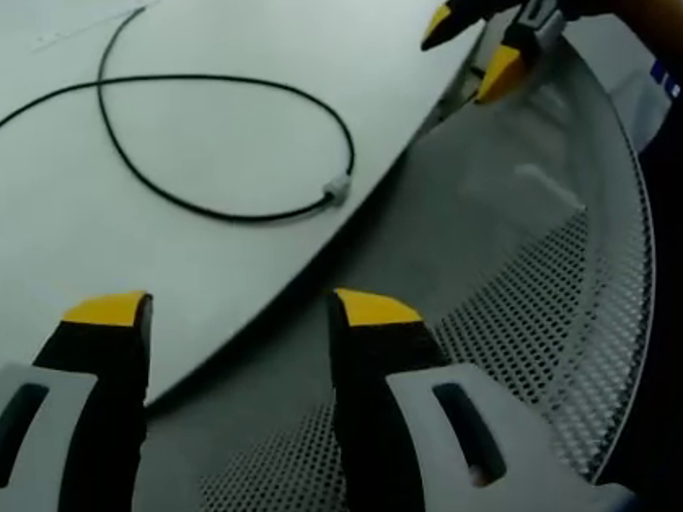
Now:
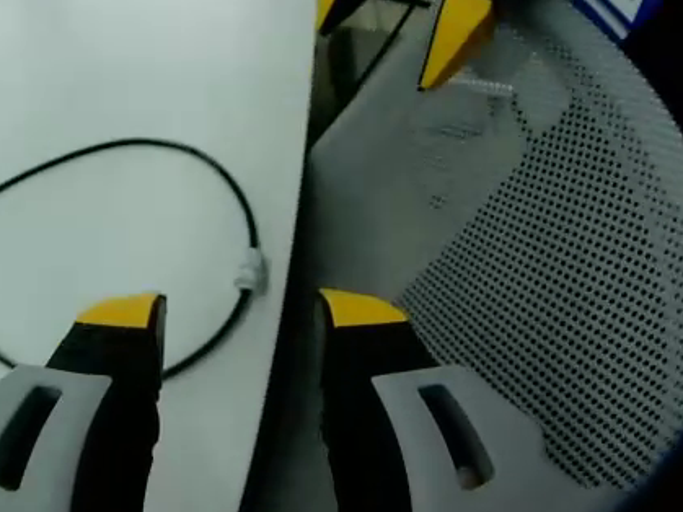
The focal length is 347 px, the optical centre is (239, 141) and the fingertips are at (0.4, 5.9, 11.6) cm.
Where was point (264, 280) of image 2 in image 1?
[343, 197]
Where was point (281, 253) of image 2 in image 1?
[363, 188]
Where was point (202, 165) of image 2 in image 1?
[332, 120]
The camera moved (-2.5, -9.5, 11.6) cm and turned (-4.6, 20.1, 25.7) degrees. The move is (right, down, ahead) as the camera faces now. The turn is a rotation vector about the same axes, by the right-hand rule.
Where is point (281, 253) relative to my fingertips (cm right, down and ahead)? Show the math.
Same point in image 1: (363, 188)
Lens distortion: small
Without the rotation = (363, 188) rotated by (4.6, -20.1, -25.7) degrees = (241, 130)
Disparity in y = 130 − 253 = -123 px
Pixels from centre = 130 − 141 = -11 px
Depth = (focal length × move down − pixels from centre × move ahead) / disparity = (347 × (-9.5) − (-11) × 11.6) / (-123) = (-3296.5 − (-127.6)) / (-123) = -3168.9 / (-123) = 25.8 cm
Right of the camera ≈ 3.2 cm
Down from the camera ≈ 8.7 cm
From the fingertips = (right, down, depth) − fingertips = (3.2, 8.7, 25.8) − (0.4, 5.9, 11.6) = (2.8, 2.8, 14.2) cm
Between the fingers? no
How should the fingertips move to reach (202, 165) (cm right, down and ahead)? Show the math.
Same point in image 1: (332, 120)
Lens distortion: small
Without the rotation = (332, 120) rotated by (4.6, -20.1, -25.7) degrees = (188, 82)
Disparity in y = 82 − 165 = -83 px
Pixels from centre = 82 − 141 = -59 px
Depth = (focal length × move down − pixels from centre × move ahead) / disparity = (347 × (-9.5) − (-59) × 11.6) / (-83) = (-3296.5 − (-684.4)) / (-83) = -2612.1 / (-83) = 31.5 cm
Right of the camera = (x − centre x) × depth / focal length = (202 − 239) × 31.5 / 347 = -3.4 cm
Down from the camera = (y − centre y) × depth / focal length = (165 − 141) × 31.5 / 347 = 2.2 cm
From the fingertips = (right, down, depth) − fingertips = (-3.4, 2.2, 31.5) − (0.4, 5.9, 11.6) = (-3.8, -3.7, 19.9) cm
Between the fingers? no
